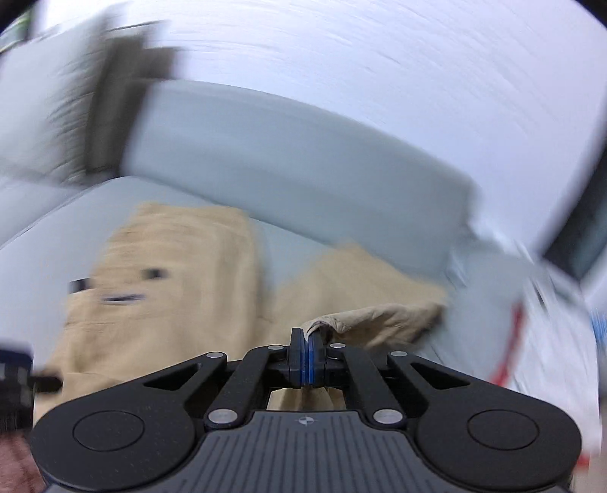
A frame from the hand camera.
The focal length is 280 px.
Operator: quick q: the surface at (x=73, y=300) farther from cam than the surface at (x=235, y=198)?
Robot: No
Operator: quick q: the surface at (x=506, y=109) farther from cam than the surface at (x=233, y=44)?
Robot: No
Operator: The surface at (x=283, y=51): more than 0.94 m from the lens or not?
Robot: No
Operator: Camera distance of the surface at (x=343, y=129)? I need it in m.
Robot: 0.55
Operator: Range to the surface at (x=451, y=256)? I need it in m.
Robot: 0.59
